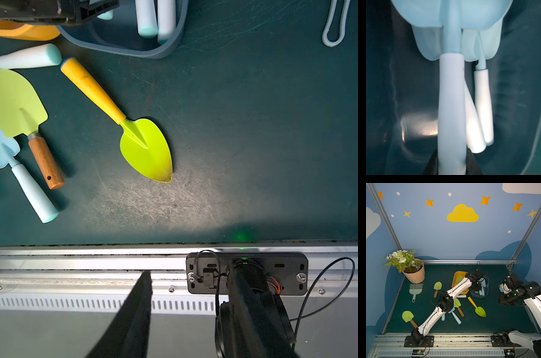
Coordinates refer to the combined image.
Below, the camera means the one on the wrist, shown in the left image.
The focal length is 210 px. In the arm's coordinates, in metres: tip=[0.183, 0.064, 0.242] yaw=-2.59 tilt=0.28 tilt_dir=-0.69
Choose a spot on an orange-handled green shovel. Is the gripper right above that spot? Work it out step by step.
Orange-handled green shovel: pixel (146, 152)
Going straight down, the gripper lands at: (203, 171)
Error right in the image: about -0.093 m
Error up in the image: about 0.029 m
Image right, in the arm's axes = (cos(yaw), sin(yaw)) = (cos(-2.59), sin(-2.59)) = (-0.852, -0.524)
Image up, in the arm's axes = (-sin(yaw), cos(yaw)) = (0.524, -0.852)
Move = error right * image right + error up * image up = -0.093 * (-0.852, -0.524) + 0.029 * (0.524, -0.852) = (0.094, 0.024) m
Goal = tip + move = (0.183, 0.064) + (0.094, 0.024) = (0.277, 0.088) m
Length of the move = sqrt(0.094^2 + 0.024^2) = 0.097 m
Lined up (within 0.02 m)? 0.097 >= 0.02, so no
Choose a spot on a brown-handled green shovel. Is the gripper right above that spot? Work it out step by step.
Brown-handled green shovel: pixel (16, 103)
Going straight down, the gripper lands at: (203, 171)
Error right in the image: about -0.299 m
Error up in the image: about 0.096 m
Image right, in the arm's axes = (cos(yaw), sin(yaw)) = (cos(-2.59), sin(-2.59)) = (-0.852, -0.524)
Image up, in the arm's axes = (-sin(yaw), cos(yaw)) = (0.524, -0.852)
Move = error right * image right + error up * image up = -0.299 * (-0.852, -0.524) + 0.096 * (0.524, -0.852) = (0.305, 0.075) m
Goal = tip + move = (0.183, 0.064) + (0.305, 0.075) = (0.488, 0.139) m
Length of the move = sqrt(0.305^2 + 0.075^2) = 0.314 m
Lined up (within 0.02 m)? 0.314 >= 0.02, so no
